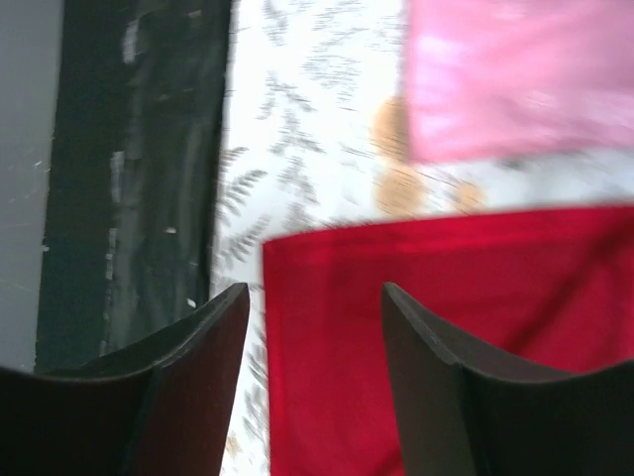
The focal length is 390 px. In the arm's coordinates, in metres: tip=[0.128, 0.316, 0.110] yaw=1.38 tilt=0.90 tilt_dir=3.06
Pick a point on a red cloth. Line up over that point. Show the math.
Red cloth: pixel (538, 283)
Going straight down, the gripper lands at: (336, 275)
Gap right in the picture ≈ 0.119 m
Gap up in the picture ≈ -0.003 m
Picture right, in the arm's axes = (cos(yaw), sin(yaw)) = (cos(1.38), sin(1.38)) = (0.190, 0.982)
Picture up, in the arm's axes = (-sin(yaw), cos(yaw)) = (-0.982, 0.190)
Move = gap right × picture right + gap up × picture up = 0.119 × (0.190, 0.982) + (-0.003) × (-0.982, 0.190) = (0.026, 0.116) m
Goal = tip + move = (0.128, 0.316) + (0.026, 0.116) = (0.154, 0.432) m
Distance to move = √(0.026² + 0.116²) = 0.119 m
Lined up before moving (within 0.02 m)? 0.119 ≥ 0.02, so no
